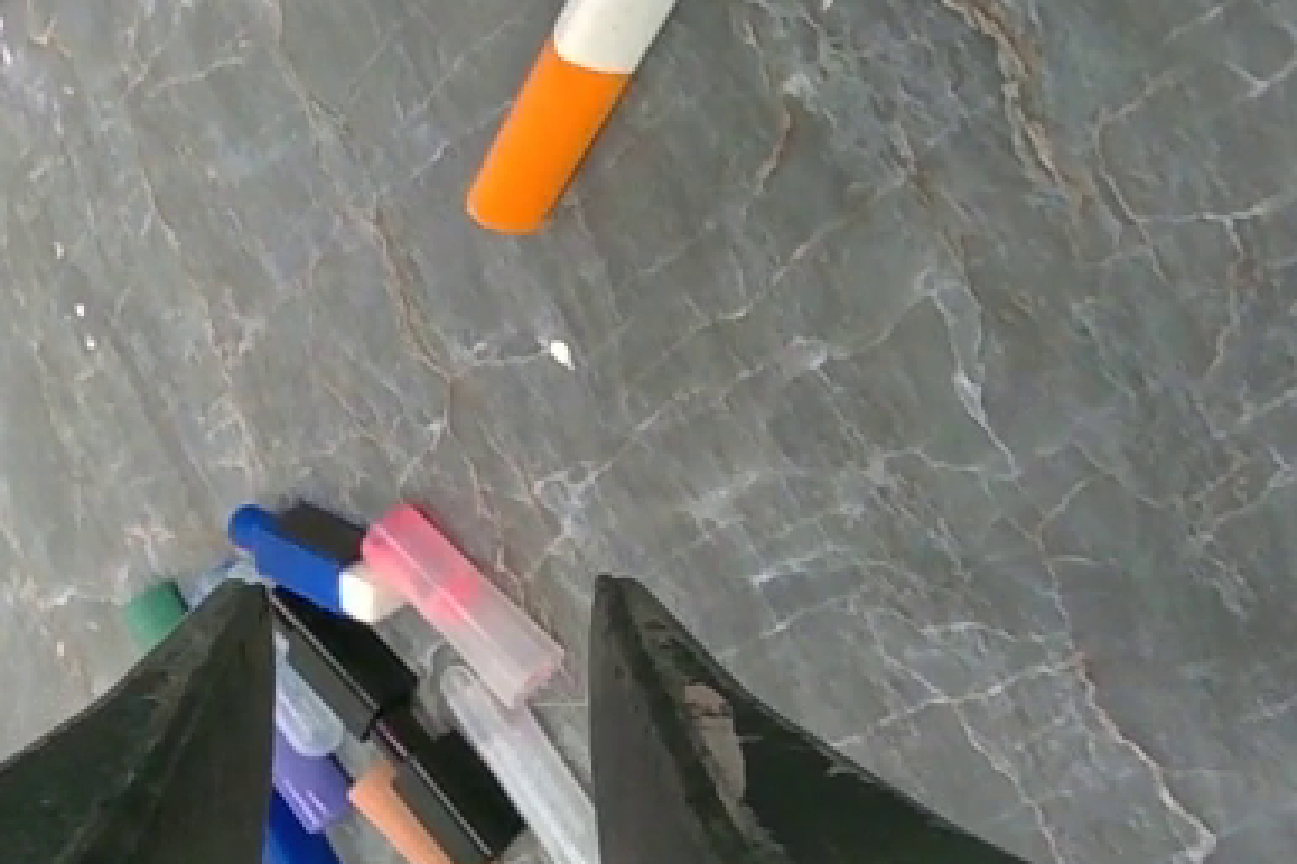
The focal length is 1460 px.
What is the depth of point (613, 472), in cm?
22.3
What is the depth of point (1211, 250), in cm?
15.5
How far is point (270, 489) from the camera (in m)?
0.286
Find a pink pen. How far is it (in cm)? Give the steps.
Location: (418, 559)
Endpoints: (376, 521), (540, 685)
Apparent size = √((540 − 376)² + (685 − 521)²) = 232 px
Actual size ≈ 4.0 cm
Depth = focal length × actual size / apparent size = 1460 × 4.0 / 232 = 25.2 cm
